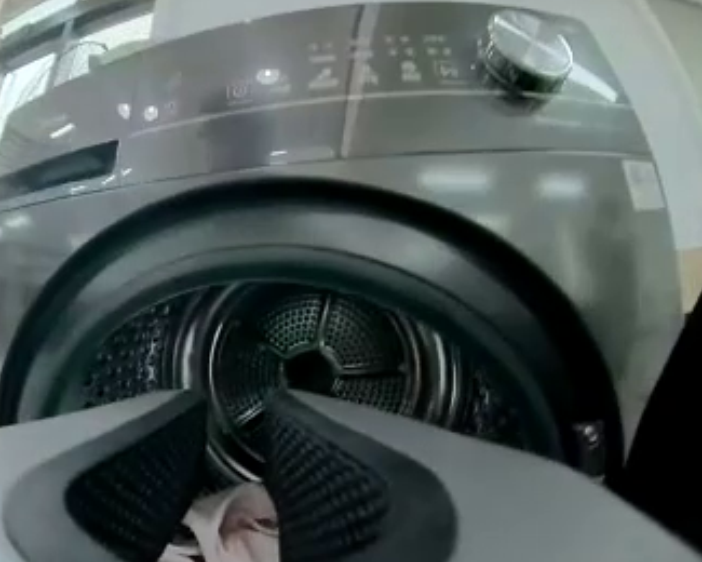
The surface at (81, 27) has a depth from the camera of 1277 mm.
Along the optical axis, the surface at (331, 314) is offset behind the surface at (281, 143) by 473 mm.
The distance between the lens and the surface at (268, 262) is 187 mm.
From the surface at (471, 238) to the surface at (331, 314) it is 489 mm.
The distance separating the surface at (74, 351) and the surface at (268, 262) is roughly 163 mm.
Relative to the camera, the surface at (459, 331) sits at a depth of 198 mm.
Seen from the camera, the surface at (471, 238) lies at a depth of 186 mm.
